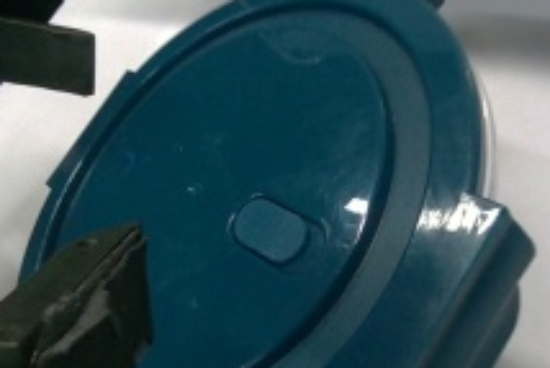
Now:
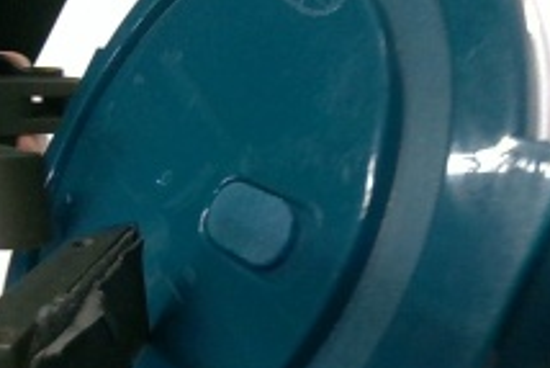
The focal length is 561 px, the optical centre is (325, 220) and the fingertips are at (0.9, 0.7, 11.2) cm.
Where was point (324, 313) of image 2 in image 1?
[321, 301]
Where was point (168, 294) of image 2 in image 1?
[188, 280]
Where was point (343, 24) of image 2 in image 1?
[350, 96]
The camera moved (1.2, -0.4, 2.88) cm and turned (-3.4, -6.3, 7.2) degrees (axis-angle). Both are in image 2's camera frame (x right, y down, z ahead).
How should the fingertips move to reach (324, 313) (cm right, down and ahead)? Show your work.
Match in image 1: (321, 301)
Lens distortion: small
With the camera's turn undone = (321, 301) rotated by (3.4, 6.3, -7.2) degrees = (391, 264)
Shift in x = 391 − 324 = 67 px
Pixels from centre = 391 − 325 = 66 px
Depth = (focal length × move right − pixels from centre × move ahead) ÷ shift = (561 × 1.2 − 66 × 2.88) ÷ 67 = (673.2 − 190.08) ÷ 67 = 483.12 ÷ 67 = 7.2 cm
Right of the camera = (x − centre x) × depth ÷ focal length = (324 − 325) × 7.2 ÷ 561 = 0.0 cm
Down from the camera = (y − centre y) × depth ÷ focal length = (313 − 220) × 7.2 ÷ 561 = 1.2 cm
From the fingertips = (right, down, depth) − fingertips = (0.0, 1.2, 7.2) − (0.9, 0.7, 11.2) = (-0.9, 0.5, -4.0) cm
Between the fingers? maybe
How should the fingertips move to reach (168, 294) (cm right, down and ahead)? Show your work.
Match in image 1: (188, 280)
Lens distortion: small
With the camera's turn undone = (188, 280) rotated by (3.4, 6.3, -7.2) degrees = (259, 258)
Shift in x = 259 − 168 = 91 px
Pixels from centre = 259 − 325 = -66 px
Depth = (focal length × move right − pixels from centre × move ahead) ÷ shift = (561 × 1.2 − (-66) × 2.88) ÷ 91 = (673.2 − (-190.08)) ÷ 91 = 863.28 ÷ 91 = 9.5 cm
Right of the camera = (x − centre x) × depth ÷ focal length = (168 − 325) × 9.5 ÷ 561 = -2.7 cm
Down from the camera = (y − centre y) × depth ÷ focal length = (294 − 220) × 9.5 ÷ 561 = 1.3 cm
From the fingertips = (right, down, depth) − fingertips = (-2.7, 1.3, 9.5) − (0.9, 0.7, 11.2) = (-3.6, 0.6, -1.7) cm
Between the fingers? maybe
